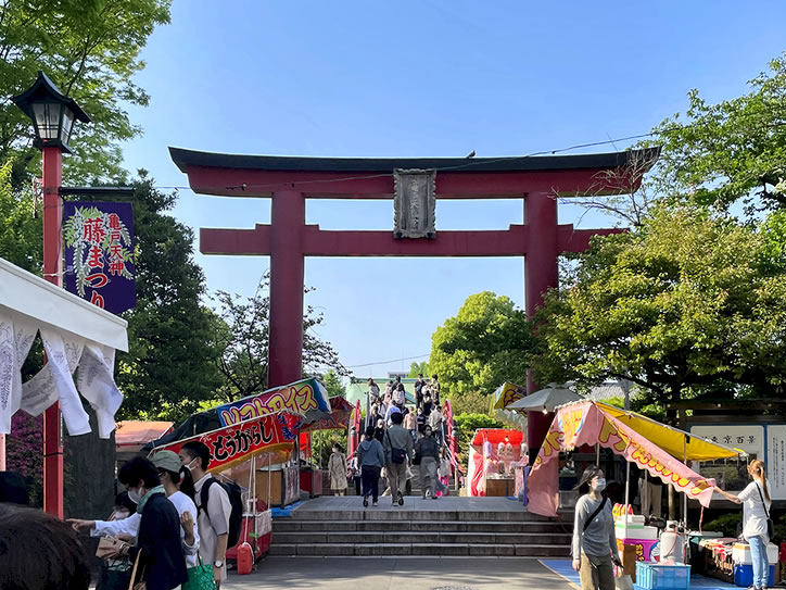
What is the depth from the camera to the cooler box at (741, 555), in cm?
1243.8
